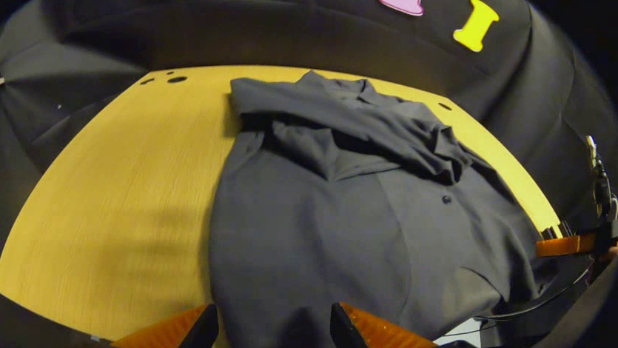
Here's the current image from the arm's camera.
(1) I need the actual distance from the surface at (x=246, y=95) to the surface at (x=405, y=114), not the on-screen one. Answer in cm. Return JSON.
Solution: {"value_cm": 33.1}
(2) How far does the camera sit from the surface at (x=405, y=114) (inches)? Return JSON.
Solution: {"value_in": 18.8}
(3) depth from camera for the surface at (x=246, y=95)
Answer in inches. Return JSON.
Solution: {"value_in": 14.2}
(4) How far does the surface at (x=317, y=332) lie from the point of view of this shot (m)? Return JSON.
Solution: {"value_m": 0.143}
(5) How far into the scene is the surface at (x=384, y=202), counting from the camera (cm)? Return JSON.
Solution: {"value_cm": 26.9}
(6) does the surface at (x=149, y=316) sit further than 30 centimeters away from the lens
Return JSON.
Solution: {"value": false}
